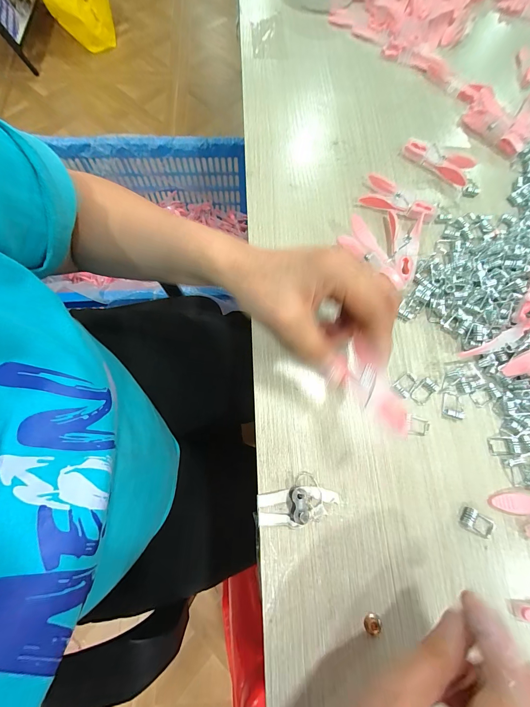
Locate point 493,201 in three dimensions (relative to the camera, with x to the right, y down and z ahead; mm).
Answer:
(252, -168, 324)

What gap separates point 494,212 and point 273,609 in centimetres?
42.8

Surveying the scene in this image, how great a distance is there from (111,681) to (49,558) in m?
0.222

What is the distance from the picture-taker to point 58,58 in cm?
117.4

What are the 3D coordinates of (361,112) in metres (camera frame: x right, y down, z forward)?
(0.115, -0.287, 0.350)

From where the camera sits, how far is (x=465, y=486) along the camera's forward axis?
9.21 inches

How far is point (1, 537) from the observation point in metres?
0.160

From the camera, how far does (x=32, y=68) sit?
117.6 cm

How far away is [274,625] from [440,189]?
16.96 inches

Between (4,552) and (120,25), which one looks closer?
(4,552)

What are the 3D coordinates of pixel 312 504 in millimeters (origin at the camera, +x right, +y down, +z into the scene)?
(36, 114, 222)

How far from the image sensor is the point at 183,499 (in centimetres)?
40.3

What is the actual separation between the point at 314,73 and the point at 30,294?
1.371 ft

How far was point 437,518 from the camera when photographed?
0.737 feet

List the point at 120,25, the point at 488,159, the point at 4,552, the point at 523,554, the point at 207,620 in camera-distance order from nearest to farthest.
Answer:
the point at 4,552
the point at 523,554
the point at 488,159
the point at 207,620
the point at 120,25

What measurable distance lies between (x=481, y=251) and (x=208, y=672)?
42.01 inches

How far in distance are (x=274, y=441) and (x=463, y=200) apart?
13.03 inches

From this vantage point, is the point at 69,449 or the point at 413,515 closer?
the point at 69,449

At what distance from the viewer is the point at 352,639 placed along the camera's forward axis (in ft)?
0.654

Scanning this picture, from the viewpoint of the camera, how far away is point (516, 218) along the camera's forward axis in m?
0.315

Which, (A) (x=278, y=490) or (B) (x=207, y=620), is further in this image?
(B) (x=207, y=620)

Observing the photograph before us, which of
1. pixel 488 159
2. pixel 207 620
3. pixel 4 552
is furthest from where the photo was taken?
pixel 207 620

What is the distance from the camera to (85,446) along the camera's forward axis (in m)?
0.193
